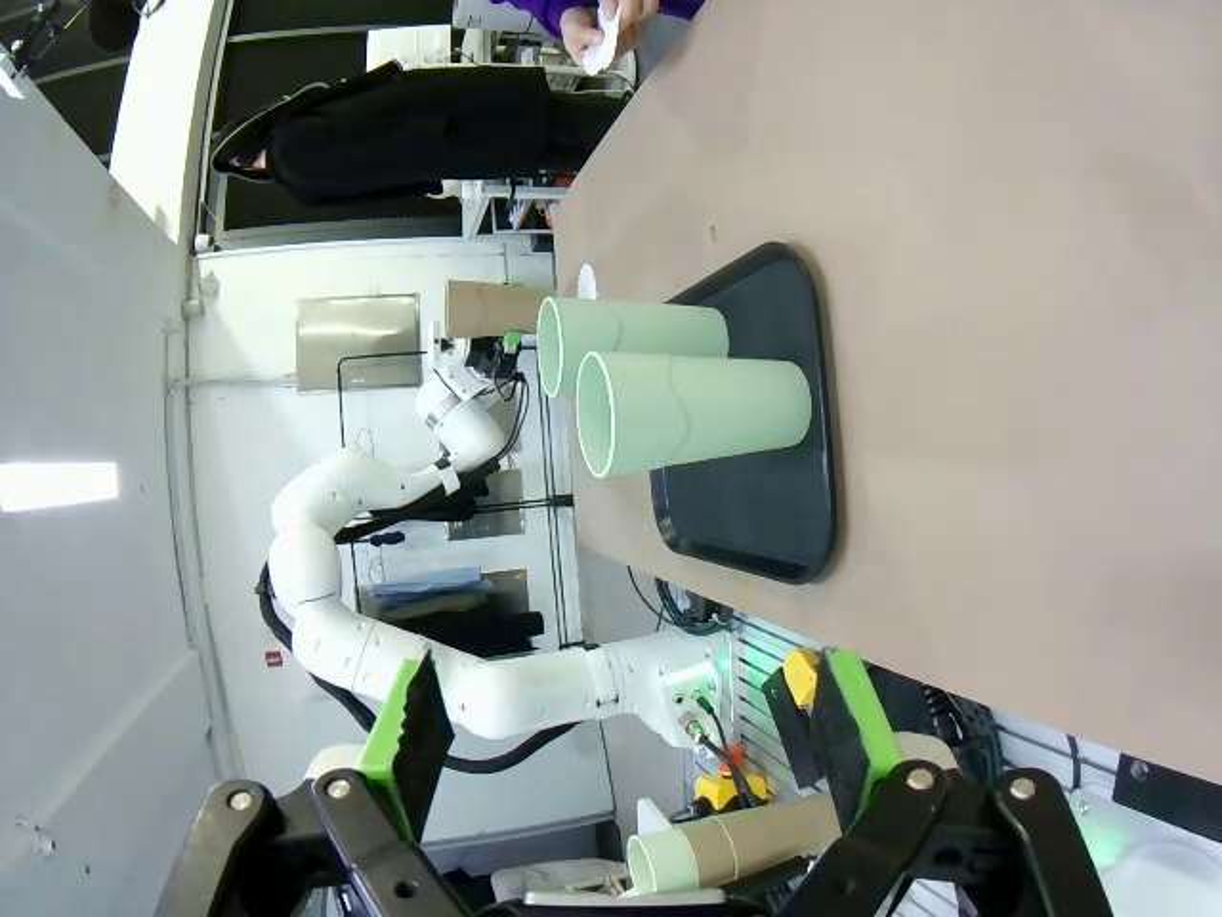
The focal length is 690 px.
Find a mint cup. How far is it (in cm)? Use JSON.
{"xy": [652, 409], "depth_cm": 44.5}
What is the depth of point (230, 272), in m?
3.793
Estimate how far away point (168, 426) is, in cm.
346.1
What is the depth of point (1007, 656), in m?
0.330
